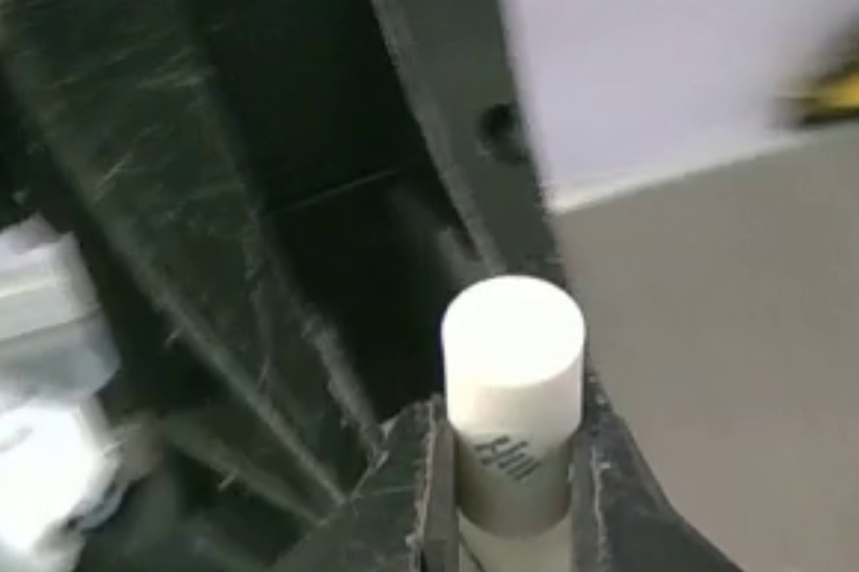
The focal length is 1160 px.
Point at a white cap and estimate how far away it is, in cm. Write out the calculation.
Position in the image: (513, 330)
Edge pixels: (448, 406), (582, 406)
Size in the image = 582 - 448 = 134 px
True size ~ 1.5 cm
Depth = focal length * true size / size in the image = 1160 * 1.5 / 134 = 13.0 cm
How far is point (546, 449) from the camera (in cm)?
13.5
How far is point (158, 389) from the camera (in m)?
0.168
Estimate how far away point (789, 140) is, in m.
0.711
